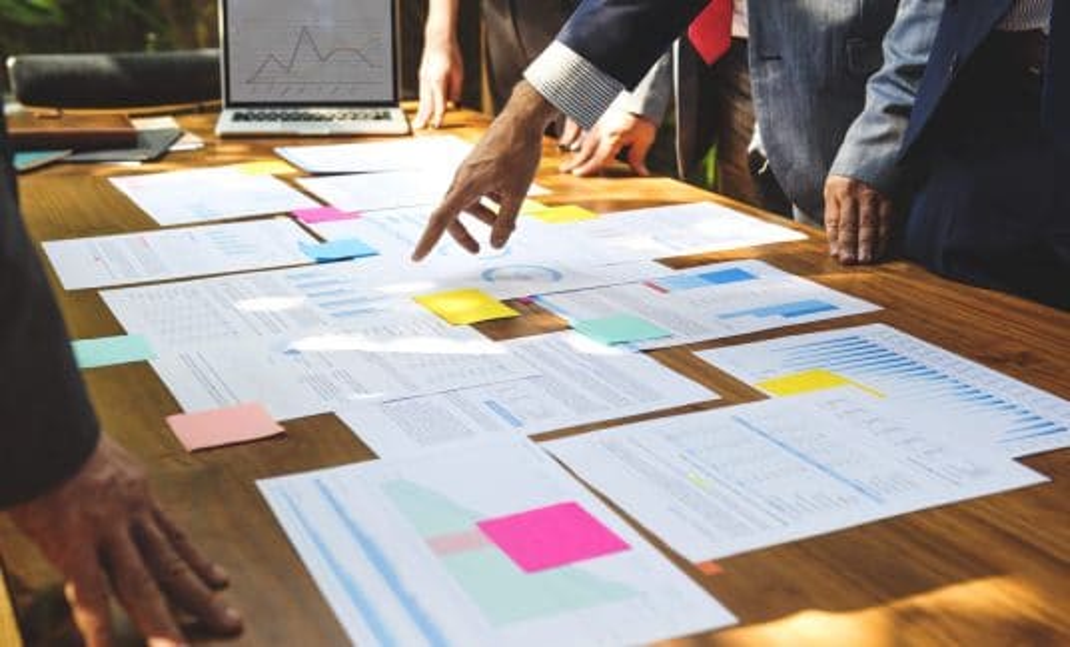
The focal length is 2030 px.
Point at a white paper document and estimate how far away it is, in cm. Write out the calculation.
Location: (779, 472)
Edge pixels: (547, 448), (1043, 476)
Size in pixels = √((1043 - 547)² + (476 - 448)²) = 497 px
Physical size ≈ 36.7 cm
Depth = focal length · physical size / size in pixels = 2030 · 36.7 / 497 = 149.9 cm
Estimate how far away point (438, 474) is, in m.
1.490
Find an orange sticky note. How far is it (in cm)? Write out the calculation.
Location: (224, 426)
Edge pixels: (172, 430), (276, 422)
Size in pixels = √((276 - 172)² + (430 - 422)²) = 104 px
Physical size ≈ 8.1 cm
Depth = focal length · physical size / size in pixels = 2030 · 8.1 / 104 = 158.1 cm
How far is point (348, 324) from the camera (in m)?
1.819
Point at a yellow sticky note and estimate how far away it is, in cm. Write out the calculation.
Location: (811, 384)
Edge pixels: (755, 384), (883, 394)
Size in pixels = √((883 - 755)² + (394 - 384)²) = 128 px
Physical size ≈ 10.5 cm
Depth = focal length · physical size / size in pixels = 2030 · 10.5 / 128 = 166.5 cm
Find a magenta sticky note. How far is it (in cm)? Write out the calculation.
Location: (551, 538)
Edge pixels: (484, 534), (623, 540)
Size in pixels = √((623 - 484)² + (540 - 534)²) = 139 px
Physical size ≈ 9.7 cm
Depth = focal length · physical size / size in pixels = 2030 · 9.7 / 139 = 141.7 cm
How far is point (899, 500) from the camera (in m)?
1.460
